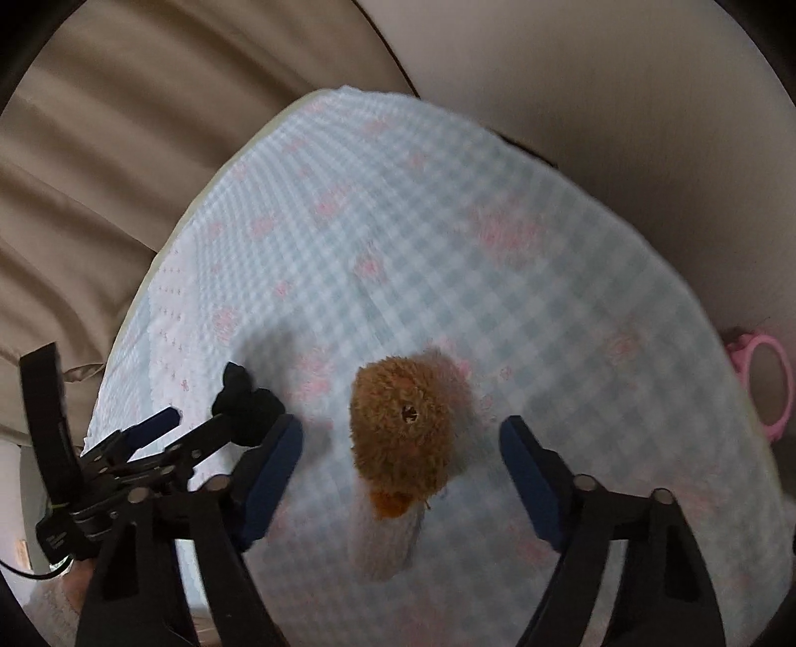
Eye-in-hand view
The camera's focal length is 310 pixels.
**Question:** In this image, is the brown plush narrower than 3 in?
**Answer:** yes

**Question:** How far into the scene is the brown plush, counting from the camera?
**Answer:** 4.9 in

